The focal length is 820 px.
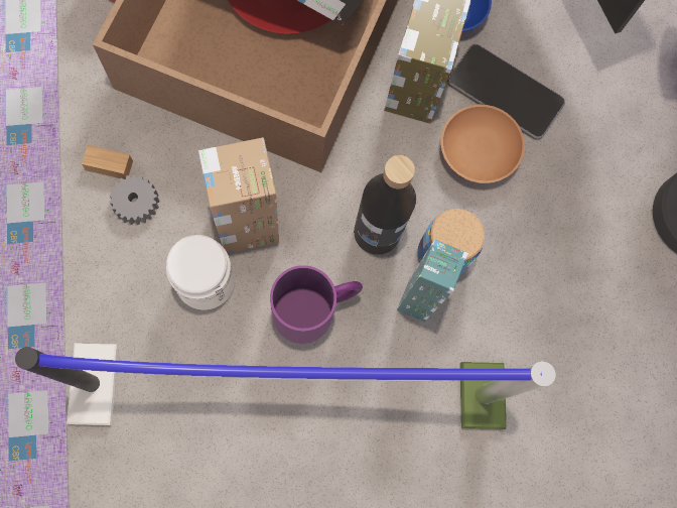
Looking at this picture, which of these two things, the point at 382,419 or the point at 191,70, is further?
the point at 191,70

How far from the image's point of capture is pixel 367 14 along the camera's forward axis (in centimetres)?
112.6

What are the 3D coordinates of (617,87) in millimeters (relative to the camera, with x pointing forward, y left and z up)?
(1121, -373, 223)

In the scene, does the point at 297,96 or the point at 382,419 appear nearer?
the point at 382,419

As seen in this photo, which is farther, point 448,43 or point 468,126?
point 468,126

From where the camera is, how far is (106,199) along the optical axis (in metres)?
1.045

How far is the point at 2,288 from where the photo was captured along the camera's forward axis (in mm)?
1680

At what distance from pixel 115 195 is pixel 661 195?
0.688 m

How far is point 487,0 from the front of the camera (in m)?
1.111

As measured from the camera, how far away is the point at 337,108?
96.6 cm

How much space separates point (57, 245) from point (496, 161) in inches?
40.14

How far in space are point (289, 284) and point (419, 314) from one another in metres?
0.162

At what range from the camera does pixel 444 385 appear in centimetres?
101.0

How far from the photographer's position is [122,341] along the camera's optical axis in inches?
39.43

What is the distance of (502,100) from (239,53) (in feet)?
1.167

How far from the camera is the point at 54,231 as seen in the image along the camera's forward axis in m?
1.716

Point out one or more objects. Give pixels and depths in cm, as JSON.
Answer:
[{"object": "gear", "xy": [130, 193], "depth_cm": 102.5}, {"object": "bottle", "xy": [386, 207], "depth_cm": 88.8}, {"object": "box", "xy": [426, 57], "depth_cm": 94.6}, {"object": "jar", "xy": [200, 272], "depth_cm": 92.8}]

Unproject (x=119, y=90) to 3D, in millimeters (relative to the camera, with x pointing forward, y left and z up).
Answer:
(1079, 291, 217)
